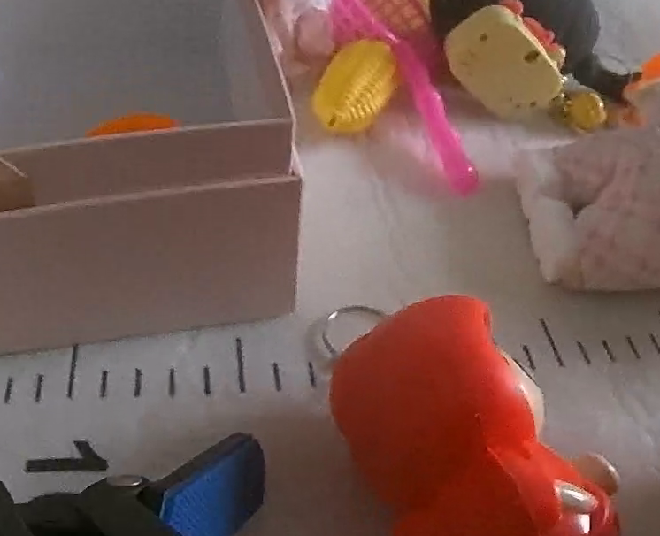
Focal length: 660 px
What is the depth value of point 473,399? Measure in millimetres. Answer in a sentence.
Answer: Measured from the camera, point 473,399 is 123 millimeters away.
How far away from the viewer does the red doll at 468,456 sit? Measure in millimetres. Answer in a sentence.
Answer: In camera coordinates, the red doll at 468,456 has a depth of 121 millimeters.
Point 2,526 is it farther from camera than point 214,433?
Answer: No
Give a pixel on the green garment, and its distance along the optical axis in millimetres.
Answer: The camera can't see the green garment from here.
